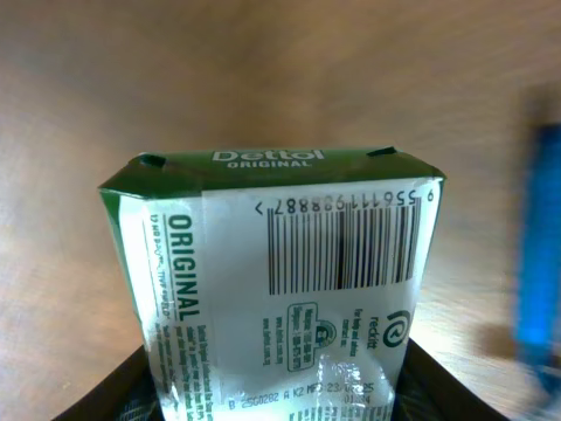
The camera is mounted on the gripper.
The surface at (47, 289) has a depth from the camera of 5.4 inches.
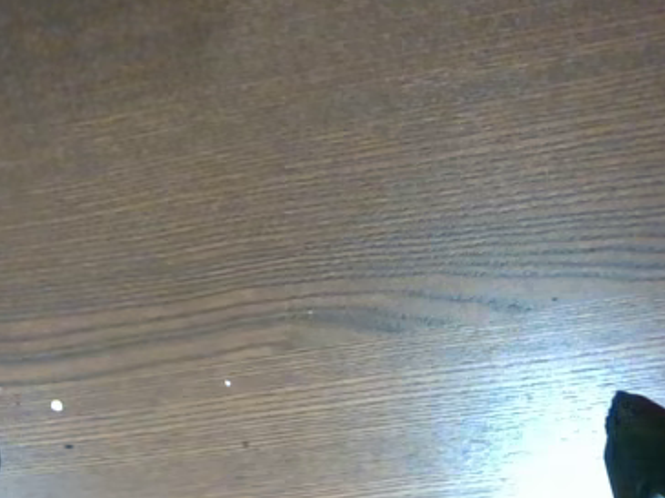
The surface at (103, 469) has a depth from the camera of 9.9 inches.
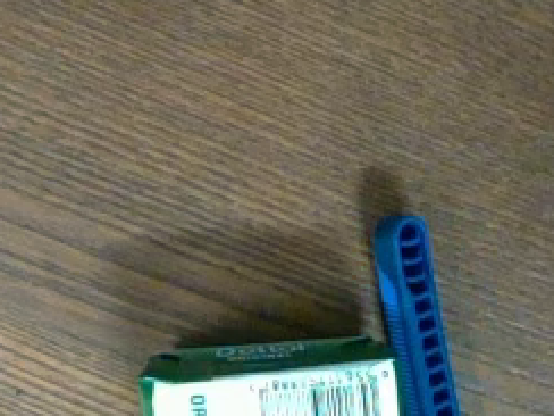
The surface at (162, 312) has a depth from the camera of 7.2 inches.
